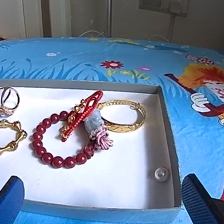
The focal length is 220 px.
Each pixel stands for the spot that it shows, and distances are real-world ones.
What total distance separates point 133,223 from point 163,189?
0.151 ft

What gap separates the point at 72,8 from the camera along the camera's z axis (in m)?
0.797

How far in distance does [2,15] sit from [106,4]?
49.3 cm

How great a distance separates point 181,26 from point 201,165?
657 mm

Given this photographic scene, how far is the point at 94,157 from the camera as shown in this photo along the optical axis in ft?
0.733

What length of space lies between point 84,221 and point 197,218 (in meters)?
0.114

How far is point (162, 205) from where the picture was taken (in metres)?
0.183

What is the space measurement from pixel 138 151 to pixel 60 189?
0.092 meters

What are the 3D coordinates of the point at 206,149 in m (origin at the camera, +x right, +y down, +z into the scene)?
(0.113, 0.043, 0.242)

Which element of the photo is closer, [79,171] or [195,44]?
[79,171]

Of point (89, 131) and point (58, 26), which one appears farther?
point (58, 26)

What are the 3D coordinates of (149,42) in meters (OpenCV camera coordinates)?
(0.090, -0.165, 0.499)

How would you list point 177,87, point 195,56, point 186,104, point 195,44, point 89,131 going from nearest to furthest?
point 89,131, point 186,104, point 177,87, point 195,56, point 195,44

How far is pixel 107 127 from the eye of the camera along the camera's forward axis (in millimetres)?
250

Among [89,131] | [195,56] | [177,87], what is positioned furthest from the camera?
[195,56]

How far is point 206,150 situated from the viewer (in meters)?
0.240

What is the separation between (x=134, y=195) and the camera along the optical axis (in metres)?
0.191

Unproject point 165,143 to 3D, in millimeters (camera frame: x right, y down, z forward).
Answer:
(57, 33, 226)

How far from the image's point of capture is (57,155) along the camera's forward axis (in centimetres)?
22.4

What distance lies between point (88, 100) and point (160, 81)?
0.490 ft

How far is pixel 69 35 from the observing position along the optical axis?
0.838 m

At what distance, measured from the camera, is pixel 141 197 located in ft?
0.621

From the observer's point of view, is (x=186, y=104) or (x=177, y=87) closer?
(x=186, y=104)
